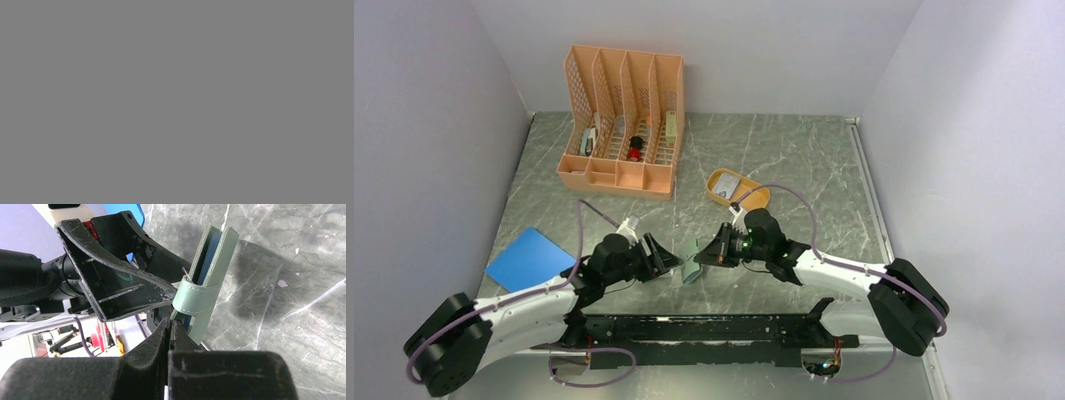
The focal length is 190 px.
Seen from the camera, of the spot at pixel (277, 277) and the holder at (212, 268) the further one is the spot at pixel (277, 277).
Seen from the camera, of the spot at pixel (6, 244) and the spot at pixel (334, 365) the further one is the spot at pixel (6, 244).
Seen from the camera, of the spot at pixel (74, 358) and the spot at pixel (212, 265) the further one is the spot at pixel (212, 265).
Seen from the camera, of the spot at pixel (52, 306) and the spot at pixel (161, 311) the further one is the spot at pixel (161, 311).
